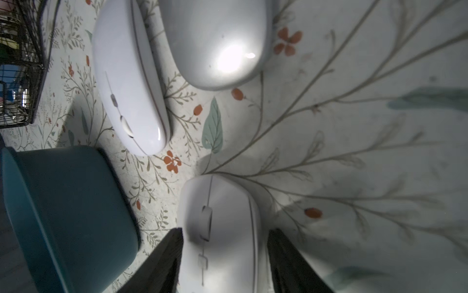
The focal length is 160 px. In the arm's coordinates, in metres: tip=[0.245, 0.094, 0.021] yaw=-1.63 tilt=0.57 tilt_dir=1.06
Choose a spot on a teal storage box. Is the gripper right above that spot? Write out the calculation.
Teal storage box: pixel (73, 226)
Where the gripper would land: (228, 237)
Error right in the image ≈ -0.131 m
Error up in the image ≈ -0.024 m, after correcting for the viewing angle (in raw pixels, the point is above the landing spot)
Image right, in the arm's axes = (cos(yaw), sin(yaw)) = (cos(-1.63), sin(-1.63)) = (-0.059, -0.998)
Image up, in the arm's axes = (-sin(yaw), cos(yaw)) = (0.998, -0.059)
Move = error right · image right + error up · image up = -0.131 · (-0.059, -0.998) + (-0.024) · (0.998, -0.059) = (-0.016, 0.132) m
New position = tip + move = (0.245, 0.094) + (-0.016, 0.132) = (0.229, 0.226) m
Length of the move = √((-0.016)² + 0.132²) = 0.133 m
Lined up (within 0.02 m)? 0.133 ≥ 0.02, so no
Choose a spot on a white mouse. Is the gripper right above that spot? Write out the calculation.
White mouse: pixel (129, 87)
Where the gripper would land: (228, 237)
Error right in the image ≈ -0.073 m
Error up in the image ≈ 0.080 m
Image right, in the arm's axes = (cos(yaw), sin(yaw)) = (cos(-1.63), sin(-1.63)) = (-0.059, -0.998)
Image up, in the arm's axes = (-sin(yaw), cos(yaw)) = (0.998, -0.059)
Move = error right · image right + error up · image up = -0.073 · (-0.059, -0.998) + 0.080 · (0.998, -0.059) = (0.084, 0.068) m
New position = tip + move = (0.245, 0.094) + (0.084, 0.068) = (0.329, 0.162) m
Length of the move = √(0.084² + 0.068²) = 0.108 m
Lined up (within 0.02 m)? 0.108 ≥ 0.02, so no
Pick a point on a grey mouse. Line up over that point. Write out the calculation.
Grey mouse: pixel (218, 33)
Where the gripper would land: (228, 237)
Error right in the image ≈ -0.004 m
Error up in the image ≈ 0.099 m
Image right, in the arm's axes = (cos(yaw), sin(yaw)) = (cos(-1.63), sin(-1.63)) = (-0.059, -0.998)
Image up, in the arm's axes = (-sin(yaw), cos(yaw)) = (0.998, -0.059)
Move = error right · image right + error up · image up = -0.004 · (-0.059, -0.998) + 0.099 · (0.998, -0.059) = (0.099, -0.002) m
New position = tip + move = (0.245, 0.094) + (0.099, -0.002) = (0.344, 0.092) m
Length of the move = √(0.099² + (-0.002)²) = 0.099 m
Lined up before the move (within 0.02 m)? 0.099 ≥ 0.02, so no
